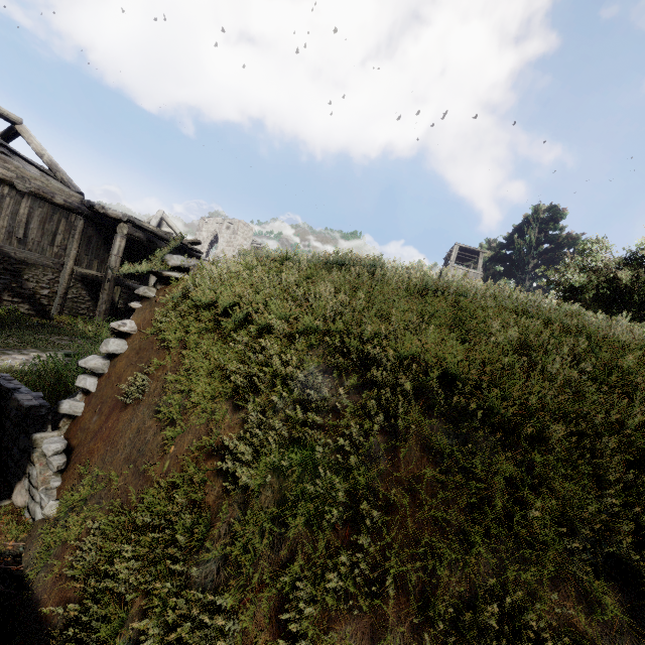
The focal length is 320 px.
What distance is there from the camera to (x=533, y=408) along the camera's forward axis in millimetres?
1830

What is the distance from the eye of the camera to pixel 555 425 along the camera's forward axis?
5.77 ft

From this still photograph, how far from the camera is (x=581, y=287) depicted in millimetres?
12703

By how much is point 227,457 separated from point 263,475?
0.29m

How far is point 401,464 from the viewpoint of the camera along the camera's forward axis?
198 centimetres

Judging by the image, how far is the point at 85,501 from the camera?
279 centimetres

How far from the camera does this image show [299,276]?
3.48 meters

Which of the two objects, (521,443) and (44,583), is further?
(44,583)

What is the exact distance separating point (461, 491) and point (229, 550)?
1358 millimetres

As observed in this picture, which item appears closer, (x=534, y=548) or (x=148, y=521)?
(x=534, y=548)

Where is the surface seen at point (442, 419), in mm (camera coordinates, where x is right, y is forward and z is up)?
(780, 2088, -630)

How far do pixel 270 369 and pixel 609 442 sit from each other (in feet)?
6.96

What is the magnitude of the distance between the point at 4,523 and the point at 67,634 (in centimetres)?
225

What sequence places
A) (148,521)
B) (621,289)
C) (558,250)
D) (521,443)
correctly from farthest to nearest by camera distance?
1. (558,250)
2. (621,289)
3. (148,521)
4. (521,443)

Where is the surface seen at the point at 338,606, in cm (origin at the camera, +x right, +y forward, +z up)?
(8, 158, -139)

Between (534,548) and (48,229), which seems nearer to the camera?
(534,548)

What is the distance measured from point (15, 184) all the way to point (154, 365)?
13.0 m

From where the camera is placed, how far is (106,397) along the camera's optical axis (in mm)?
3695

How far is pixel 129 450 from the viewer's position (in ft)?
9.43

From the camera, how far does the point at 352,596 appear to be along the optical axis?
1.63 metres

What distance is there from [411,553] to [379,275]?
236 cm

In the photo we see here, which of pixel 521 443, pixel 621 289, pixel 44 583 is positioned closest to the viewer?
pixel 521 443

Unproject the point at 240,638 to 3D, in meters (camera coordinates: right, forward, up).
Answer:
(-0.41, 1.62, -1.59)
